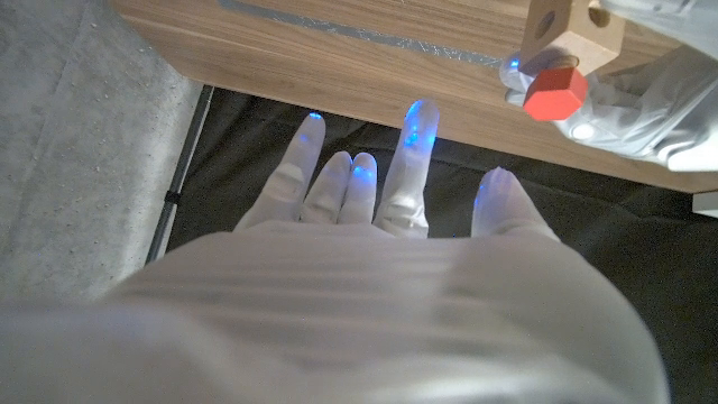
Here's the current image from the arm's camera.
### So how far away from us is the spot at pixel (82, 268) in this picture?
45.6 cm

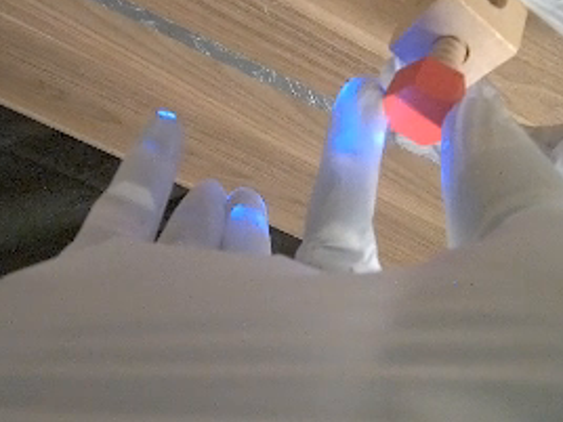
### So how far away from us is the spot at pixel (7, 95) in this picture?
57.7 cm

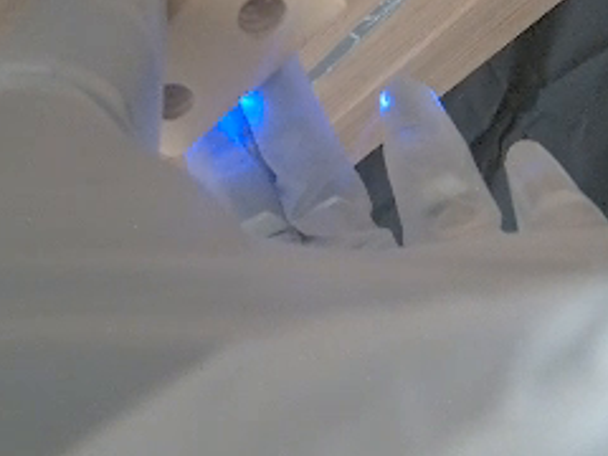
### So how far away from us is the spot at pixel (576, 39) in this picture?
48.1 cm

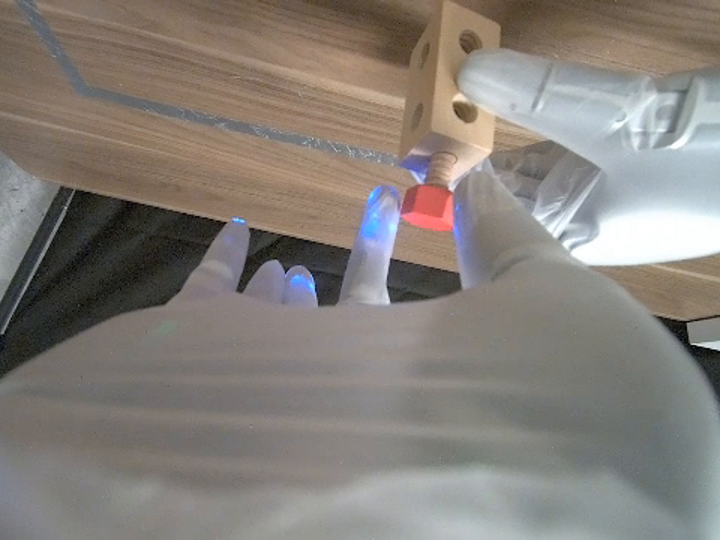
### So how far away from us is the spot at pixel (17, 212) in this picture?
55.0 cm

